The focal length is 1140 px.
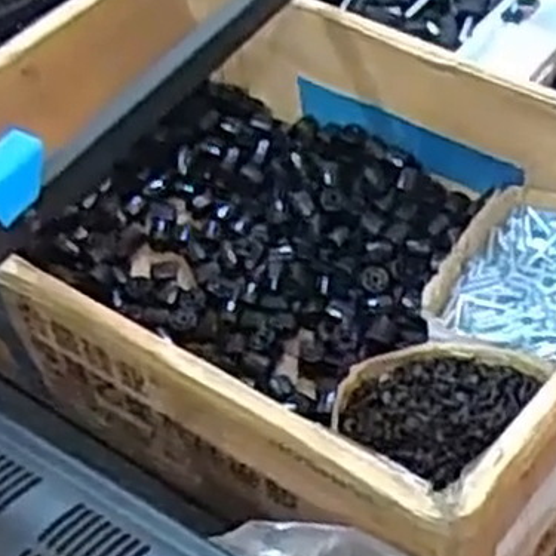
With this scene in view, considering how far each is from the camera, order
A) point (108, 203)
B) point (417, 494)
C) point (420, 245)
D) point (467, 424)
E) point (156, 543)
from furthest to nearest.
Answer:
point (108, 203) → point (420, 245) → point (467, 424) → point (417, 494) → point (156, 543)

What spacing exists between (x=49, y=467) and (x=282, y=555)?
14.4 cm

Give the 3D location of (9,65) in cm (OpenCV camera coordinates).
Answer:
(-20.7, -16.3, 91.9)

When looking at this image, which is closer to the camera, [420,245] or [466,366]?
[466,366]

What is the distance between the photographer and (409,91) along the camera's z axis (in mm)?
915

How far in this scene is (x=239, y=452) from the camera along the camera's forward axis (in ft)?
2.288

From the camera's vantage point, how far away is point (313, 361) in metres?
0.882

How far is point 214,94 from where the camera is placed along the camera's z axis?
3.502 ft

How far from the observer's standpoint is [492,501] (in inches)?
24.28

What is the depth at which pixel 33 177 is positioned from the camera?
709 millimetres

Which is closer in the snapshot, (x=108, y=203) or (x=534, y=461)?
(x=534, y=461)

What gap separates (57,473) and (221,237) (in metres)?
0.445

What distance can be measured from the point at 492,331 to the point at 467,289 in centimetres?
5.0

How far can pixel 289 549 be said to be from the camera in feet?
2.069

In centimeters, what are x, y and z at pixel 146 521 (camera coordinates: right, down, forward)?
(-6.3, 11.7, 54.4)

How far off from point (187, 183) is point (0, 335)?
24.9cm

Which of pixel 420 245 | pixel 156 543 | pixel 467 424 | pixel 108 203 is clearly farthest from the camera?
pixel 108 203

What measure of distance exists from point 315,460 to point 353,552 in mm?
57

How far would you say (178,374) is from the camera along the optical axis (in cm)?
68.8

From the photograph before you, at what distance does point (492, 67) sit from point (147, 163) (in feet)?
1.082

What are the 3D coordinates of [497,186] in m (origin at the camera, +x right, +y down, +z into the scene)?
(0.174, -0.073, 0.897)

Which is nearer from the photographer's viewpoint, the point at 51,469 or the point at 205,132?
the point at 51,469

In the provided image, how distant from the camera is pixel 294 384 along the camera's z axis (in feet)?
2.848
